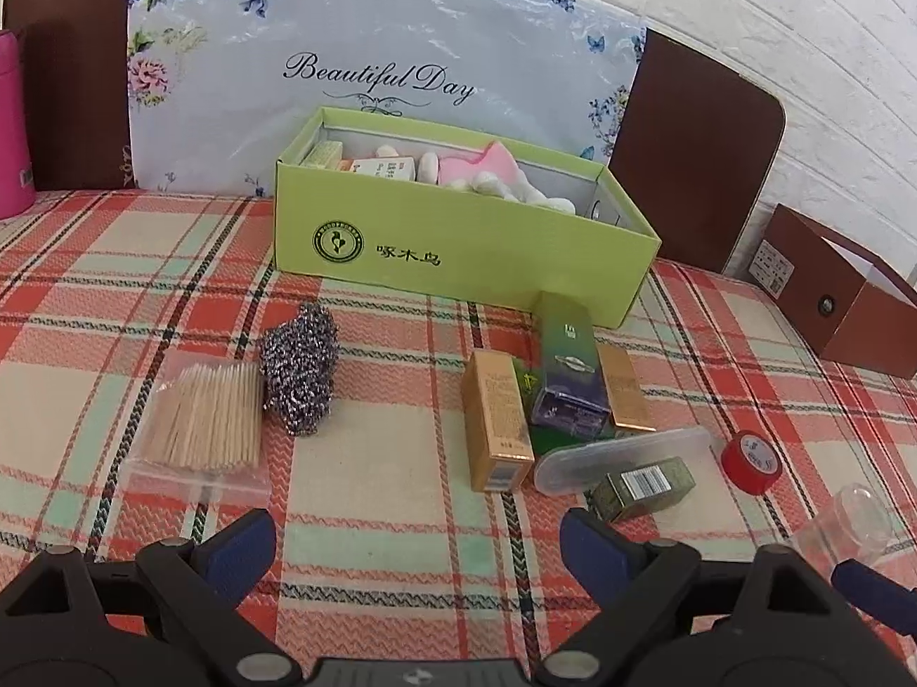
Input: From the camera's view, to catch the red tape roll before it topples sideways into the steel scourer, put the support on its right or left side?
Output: Left
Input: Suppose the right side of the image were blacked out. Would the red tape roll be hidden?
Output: Yes
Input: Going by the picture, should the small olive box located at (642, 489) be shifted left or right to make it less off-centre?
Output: Left
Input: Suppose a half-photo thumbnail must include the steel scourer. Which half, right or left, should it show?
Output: Left
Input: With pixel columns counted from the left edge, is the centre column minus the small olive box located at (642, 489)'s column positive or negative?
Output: Negative
